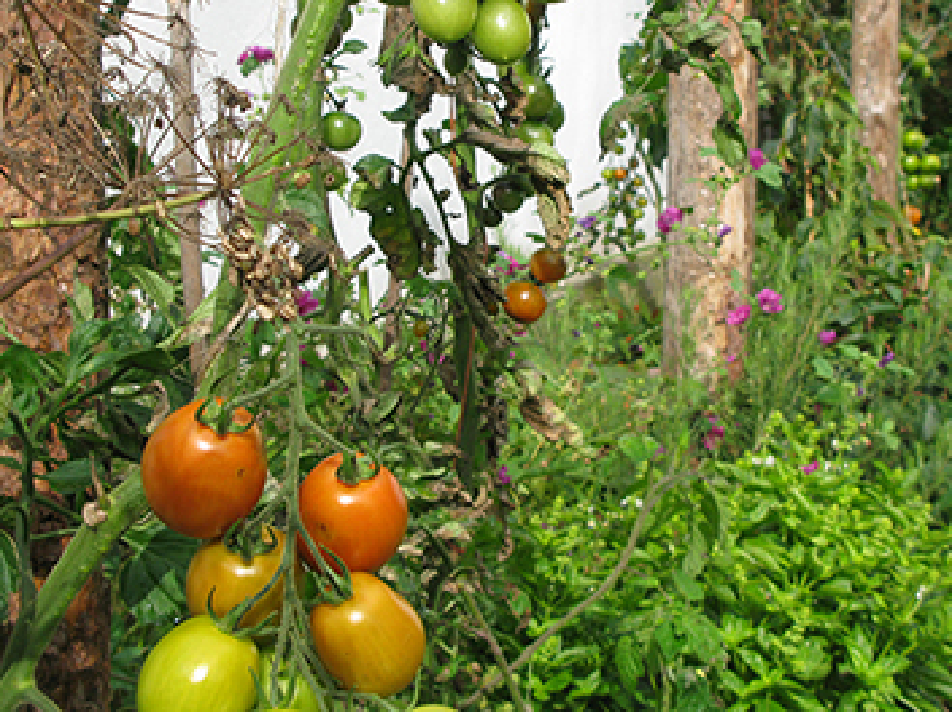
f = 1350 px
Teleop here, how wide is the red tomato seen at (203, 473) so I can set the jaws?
4.9 centimetres
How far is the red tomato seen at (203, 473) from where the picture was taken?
53.3 centimetres
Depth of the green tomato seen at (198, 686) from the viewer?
53.1 centimetres
